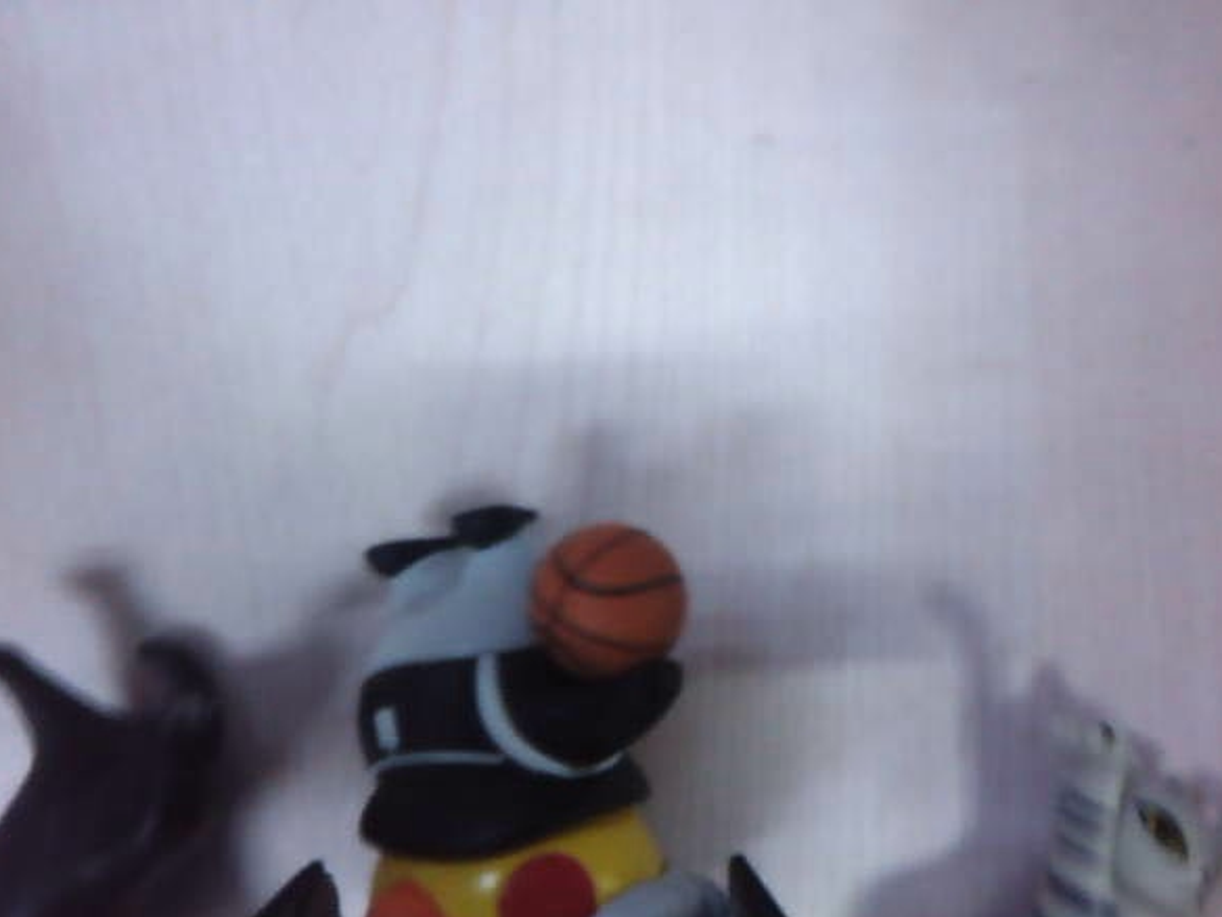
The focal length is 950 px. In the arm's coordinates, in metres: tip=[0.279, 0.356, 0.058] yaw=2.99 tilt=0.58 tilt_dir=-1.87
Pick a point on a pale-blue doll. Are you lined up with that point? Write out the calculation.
Pale-blue doll: pixel (513, 777)
Where the gripper would land: (536, 869)
Error right in the picture ≈ -0.003 m
Error up in the picture ≈ 0.011 m
Picture right, in the arm's axes = (cos(yaw), sin(yaw)) = (cos(2.99), sin(2.99)) = (-0.989, 0.151)
Picture up, in the arm's axes = (-sin(yaw), cos(yaw)) = (-0.151, -0.989)
Move = error right × picture right + error up × picture up = -0.003 × (-0.989, 0.151) + 0.011 × (-0.151, -0.989) = (0.001, -0.011) m
Target = tip + move = (0.279, 0.356) + (0.001, -0.011) = (0.280, 0.345) m
Distance to move = √(0.001² + (-0.011)²) = 0.011 m
Lined up (within 0.02 m)? 0.011 < 0.02, so yes
